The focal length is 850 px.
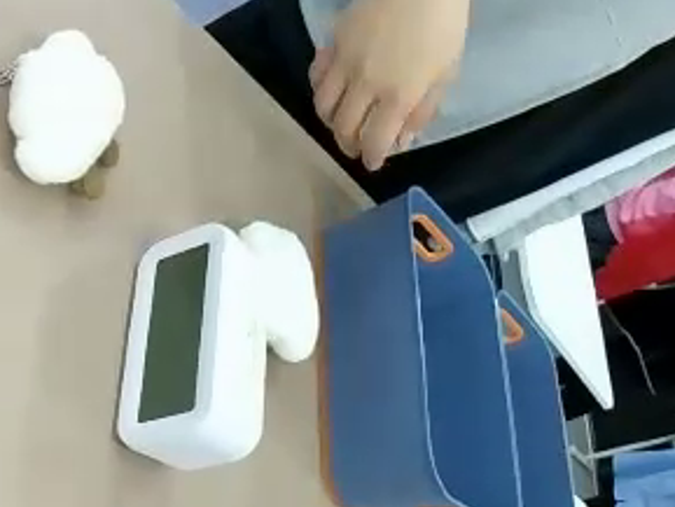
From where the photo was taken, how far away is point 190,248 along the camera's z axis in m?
0.501

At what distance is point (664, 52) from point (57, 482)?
0.654m

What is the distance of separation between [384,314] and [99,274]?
10.00 inches

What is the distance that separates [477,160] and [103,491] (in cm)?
58.1

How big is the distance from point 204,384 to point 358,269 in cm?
28.4

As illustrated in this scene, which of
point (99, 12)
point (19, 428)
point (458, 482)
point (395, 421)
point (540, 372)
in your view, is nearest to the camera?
point (19, 428)

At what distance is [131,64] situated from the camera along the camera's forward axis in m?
0.582

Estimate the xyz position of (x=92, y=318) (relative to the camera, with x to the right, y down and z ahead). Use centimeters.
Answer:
(-14.2, 3.6, 47.5)

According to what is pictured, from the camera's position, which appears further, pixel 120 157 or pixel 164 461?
pixel 120 157

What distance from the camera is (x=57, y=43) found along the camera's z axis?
18.43 inches

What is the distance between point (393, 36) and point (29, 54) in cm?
22.8

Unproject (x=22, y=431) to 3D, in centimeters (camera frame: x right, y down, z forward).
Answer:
(-16.2, 8.8, 40.6)

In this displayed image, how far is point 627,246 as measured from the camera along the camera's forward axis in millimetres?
2563

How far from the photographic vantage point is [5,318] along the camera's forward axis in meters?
0.420

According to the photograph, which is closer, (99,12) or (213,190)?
(99,12)

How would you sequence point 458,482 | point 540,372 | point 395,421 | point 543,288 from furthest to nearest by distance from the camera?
point 543,288, point 540,372, point 458,482, point 395,421

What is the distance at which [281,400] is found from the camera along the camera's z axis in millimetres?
624

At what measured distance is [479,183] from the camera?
914mm

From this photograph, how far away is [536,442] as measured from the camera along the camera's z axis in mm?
956

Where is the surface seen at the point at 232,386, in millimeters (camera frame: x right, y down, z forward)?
(-57, 71, 452)

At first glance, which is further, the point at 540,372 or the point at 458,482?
the point at 540,372

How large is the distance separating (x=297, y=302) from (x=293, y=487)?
0.135m

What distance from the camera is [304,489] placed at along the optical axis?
2.009 ft
